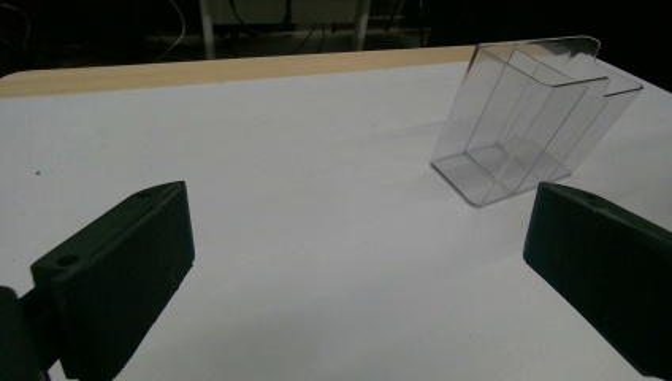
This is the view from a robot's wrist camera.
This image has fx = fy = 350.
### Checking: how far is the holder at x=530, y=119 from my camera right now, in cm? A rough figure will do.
Roughly 21 centimetres.

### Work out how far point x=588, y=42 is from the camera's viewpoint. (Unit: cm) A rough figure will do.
Roughly 27 centimetres.

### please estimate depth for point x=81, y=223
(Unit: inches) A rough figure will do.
Roughly 8 inches.

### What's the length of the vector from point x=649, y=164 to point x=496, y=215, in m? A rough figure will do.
Roughly 0.22 metres.

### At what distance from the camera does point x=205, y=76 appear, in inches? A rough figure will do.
Roughly 15 inches.

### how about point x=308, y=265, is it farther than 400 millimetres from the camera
No.

